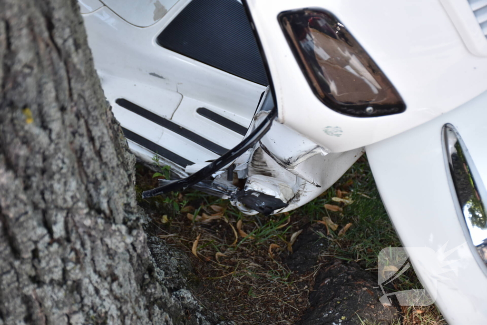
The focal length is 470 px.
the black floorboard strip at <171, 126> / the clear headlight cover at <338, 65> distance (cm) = 48.2
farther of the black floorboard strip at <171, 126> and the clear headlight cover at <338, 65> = black floorboard strip
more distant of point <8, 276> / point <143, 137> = point <143, 137>
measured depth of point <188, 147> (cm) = 97.2
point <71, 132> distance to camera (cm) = 47.6
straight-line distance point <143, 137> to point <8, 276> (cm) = 52.2
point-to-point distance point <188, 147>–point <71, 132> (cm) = 50.0
